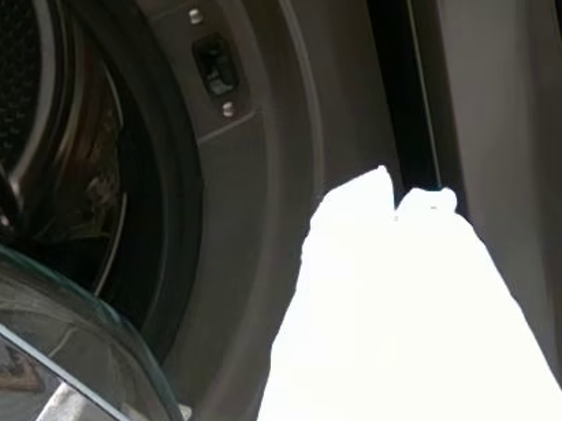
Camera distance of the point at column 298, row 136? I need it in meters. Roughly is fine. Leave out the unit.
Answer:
0.53
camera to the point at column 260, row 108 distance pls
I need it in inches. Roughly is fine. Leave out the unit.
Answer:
21
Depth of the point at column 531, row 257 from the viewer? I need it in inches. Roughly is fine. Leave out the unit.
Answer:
25
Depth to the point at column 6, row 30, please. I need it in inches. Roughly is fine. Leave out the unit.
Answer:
36
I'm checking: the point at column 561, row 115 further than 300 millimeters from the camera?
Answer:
Yes
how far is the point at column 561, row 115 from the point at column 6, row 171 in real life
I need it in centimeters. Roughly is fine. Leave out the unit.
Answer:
60
